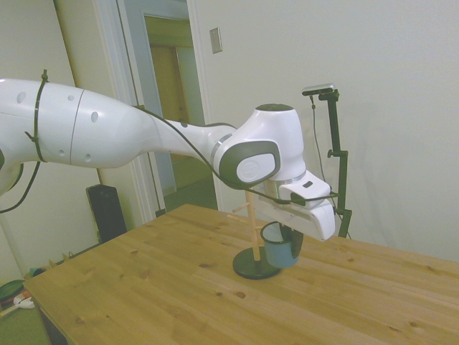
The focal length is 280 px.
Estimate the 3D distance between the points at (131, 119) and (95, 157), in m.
0.071
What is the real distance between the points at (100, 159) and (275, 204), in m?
0.359
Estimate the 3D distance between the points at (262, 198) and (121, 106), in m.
0.359
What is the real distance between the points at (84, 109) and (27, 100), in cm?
6.2
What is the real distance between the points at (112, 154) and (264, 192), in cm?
33.2
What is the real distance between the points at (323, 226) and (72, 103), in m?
0.439
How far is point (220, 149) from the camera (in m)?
0.480
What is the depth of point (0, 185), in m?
0.350
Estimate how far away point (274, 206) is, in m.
0.604
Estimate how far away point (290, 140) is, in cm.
48.8
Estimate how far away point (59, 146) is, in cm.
36.1
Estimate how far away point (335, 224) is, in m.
0.529
